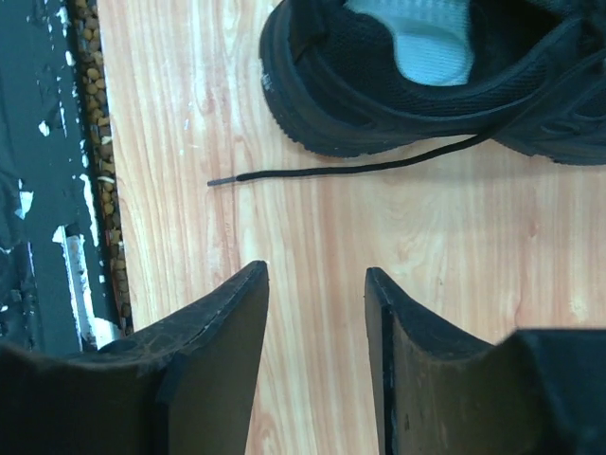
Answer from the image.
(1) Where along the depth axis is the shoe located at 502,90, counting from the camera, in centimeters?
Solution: ~15.7 centimeters
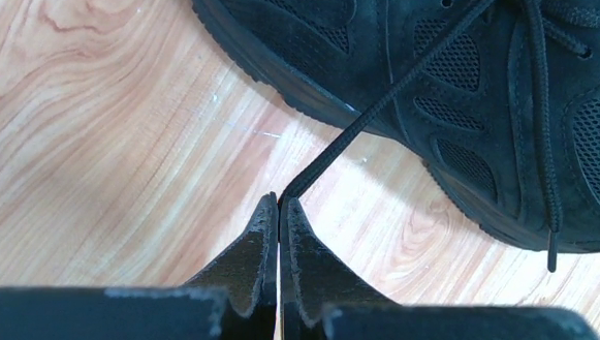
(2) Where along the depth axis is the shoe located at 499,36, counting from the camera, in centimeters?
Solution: ~14.1 centimeters
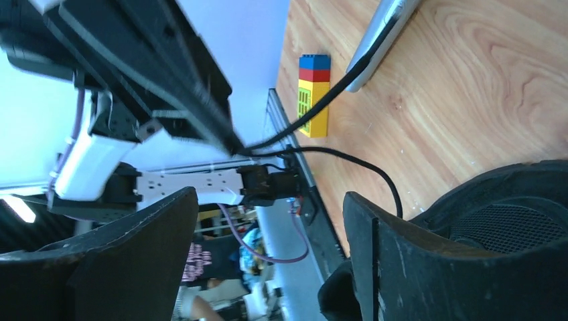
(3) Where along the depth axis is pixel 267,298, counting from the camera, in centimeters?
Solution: ~111.0 centimeters
